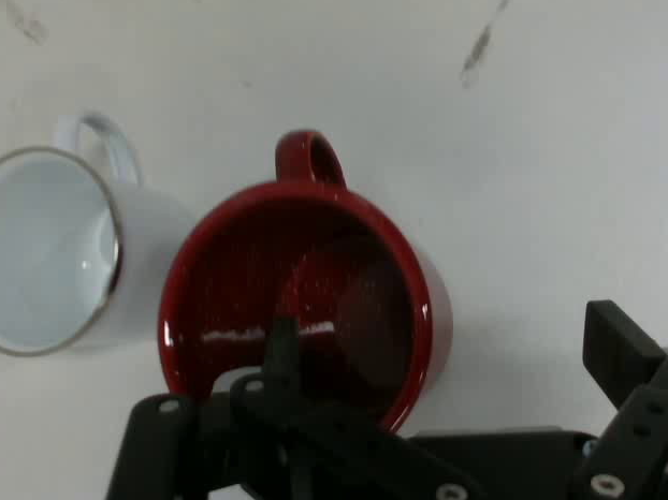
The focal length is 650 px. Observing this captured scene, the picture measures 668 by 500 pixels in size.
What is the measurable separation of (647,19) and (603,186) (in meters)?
0.071

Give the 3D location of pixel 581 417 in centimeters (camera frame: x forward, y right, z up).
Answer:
(26.5, 10.0, -6.8)

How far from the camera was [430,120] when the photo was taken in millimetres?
293

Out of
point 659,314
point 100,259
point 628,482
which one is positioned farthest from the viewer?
point 100,259

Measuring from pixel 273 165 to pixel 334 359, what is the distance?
9.8cm

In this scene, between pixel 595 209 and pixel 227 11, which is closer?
pixel 595 209

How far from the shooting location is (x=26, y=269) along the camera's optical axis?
0.956 feet

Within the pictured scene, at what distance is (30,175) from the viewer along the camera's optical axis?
271mm

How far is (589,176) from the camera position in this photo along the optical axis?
0.893 ft

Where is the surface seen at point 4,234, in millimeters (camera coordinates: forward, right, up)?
(281, -141, 7)

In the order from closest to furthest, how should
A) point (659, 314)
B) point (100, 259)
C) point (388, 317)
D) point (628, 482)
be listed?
point (628, 482)
point (659, 314)
point (388, 317)
point (100, 259)

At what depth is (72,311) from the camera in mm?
303

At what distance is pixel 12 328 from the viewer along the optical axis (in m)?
0.270

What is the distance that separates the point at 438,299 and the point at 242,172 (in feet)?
0.434

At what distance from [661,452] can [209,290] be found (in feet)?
0.581

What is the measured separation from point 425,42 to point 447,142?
0.048m

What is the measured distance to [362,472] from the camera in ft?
0.335

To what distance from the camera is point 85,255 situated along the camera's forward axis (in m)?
0.324

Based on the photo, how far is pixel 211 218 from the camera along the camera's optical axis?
22.4 cm

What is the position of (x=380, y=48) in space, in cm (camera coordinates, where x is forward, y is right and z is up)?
(30.2, 2.2, 9.3)

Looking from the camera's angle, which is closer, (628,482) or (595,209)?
(628,482)

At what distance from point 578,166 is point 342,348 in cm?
13.0
